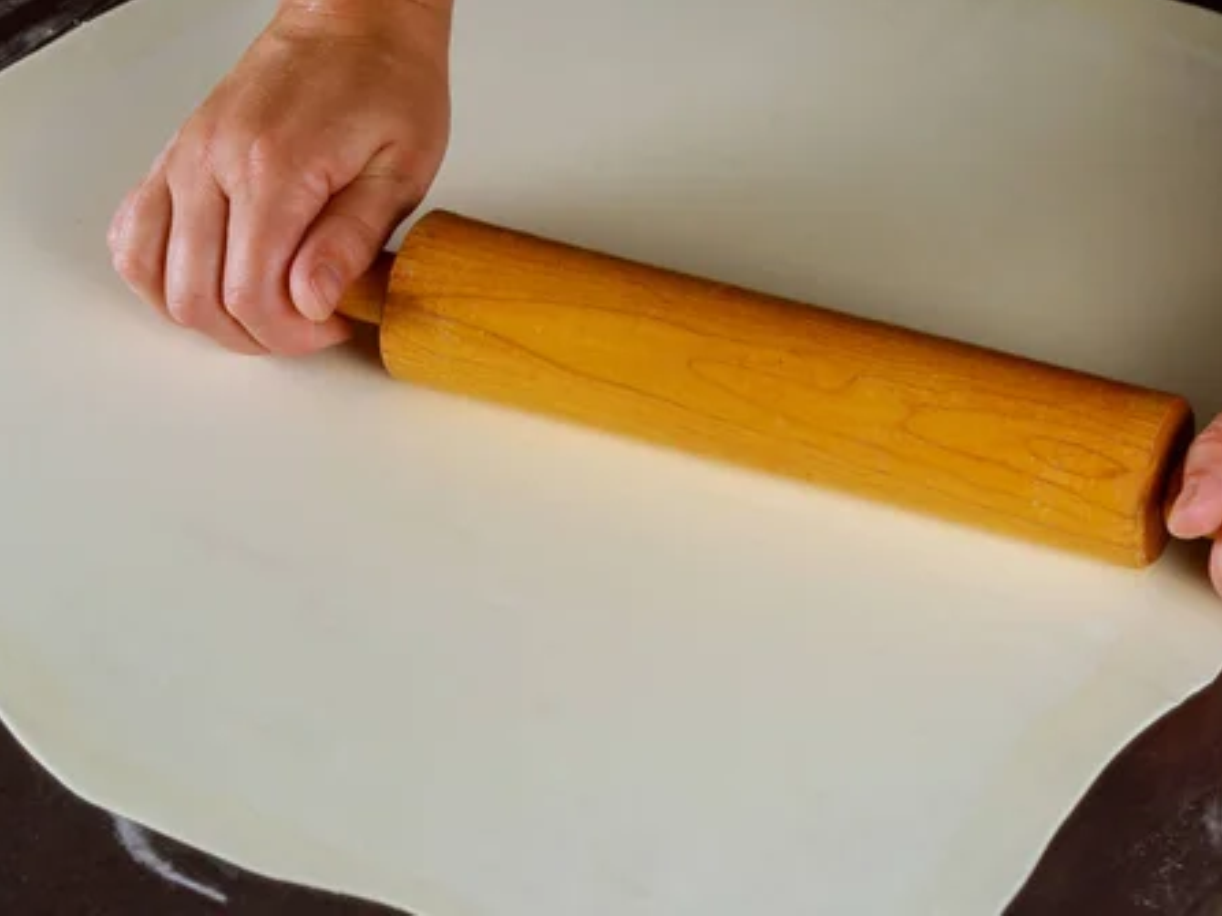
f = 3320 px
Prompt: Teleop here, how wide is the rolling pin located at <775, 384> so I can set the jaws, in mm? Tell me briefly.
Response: That'd be about 51 mm.

